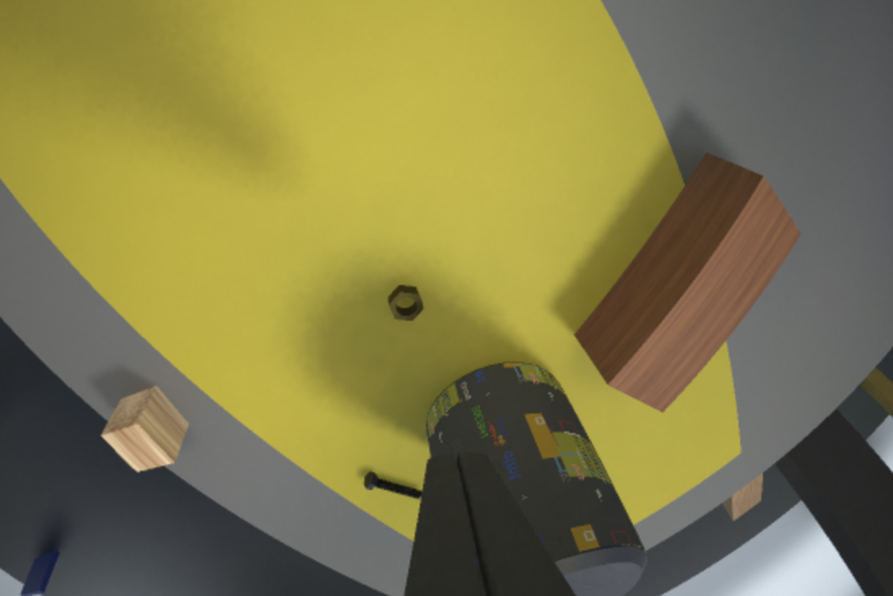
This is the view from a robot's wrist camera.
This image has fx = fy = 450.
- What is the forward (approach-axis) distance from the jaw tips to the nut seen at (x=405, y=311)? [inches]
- ~3.6 inches.
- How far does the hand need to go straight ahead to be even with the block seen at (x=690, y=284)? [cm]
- ~5.9 centimetres.
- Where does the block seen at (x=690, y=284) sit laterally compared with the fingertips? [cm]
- Right: 10.5 centimetres.
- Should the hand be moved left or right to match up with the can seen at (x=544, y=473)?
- Right.
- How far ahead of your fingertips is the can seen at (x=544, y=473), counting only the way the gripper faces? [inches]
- ~1.1 inches.
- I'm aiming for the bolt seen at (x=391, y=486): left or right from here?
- Left.
